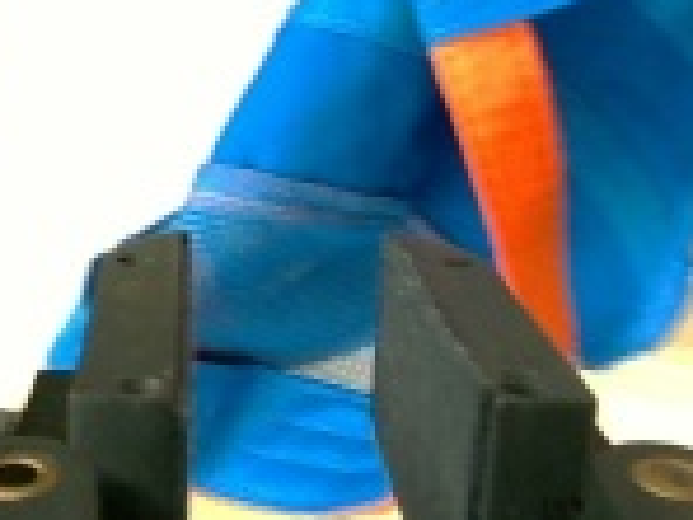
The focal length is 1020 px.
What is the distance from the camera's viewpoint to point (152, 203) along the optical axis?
46.5cm

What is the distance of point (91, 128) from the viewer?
1.648ft

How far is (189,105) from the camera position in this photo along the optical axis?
0.45m

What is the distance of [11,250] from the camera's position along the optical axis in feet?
1.77

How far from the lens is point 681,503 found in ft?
0.24

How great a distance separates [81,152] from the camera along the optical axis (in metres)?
0.50

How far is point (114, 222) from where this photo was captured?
0.48 meters

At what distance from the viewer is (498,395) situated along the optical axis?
76 mm

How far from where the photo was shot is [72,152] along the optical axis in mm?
510
